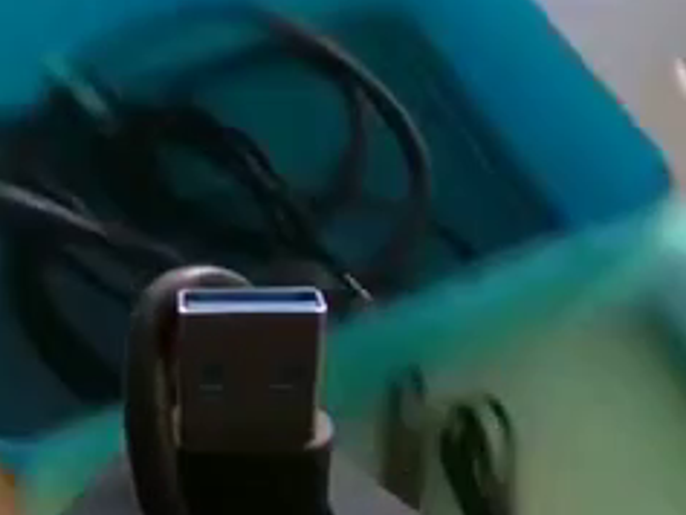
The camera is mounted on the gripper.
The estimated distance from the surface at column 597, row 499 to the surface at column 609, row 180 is twelve centimetres.
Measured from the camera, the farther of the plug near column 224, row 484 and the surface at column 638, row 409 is the surface at column 638, row 409.
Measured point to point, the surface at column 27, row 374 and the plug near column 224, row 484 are twenty-seven centimetres apart.
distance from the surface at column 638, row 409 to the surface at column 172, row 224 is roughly nineteen centimetres
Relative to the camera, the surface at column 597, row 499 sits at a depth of thirty-six centimetres.
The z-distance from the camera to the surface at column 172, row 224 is thirty-six centimetres.
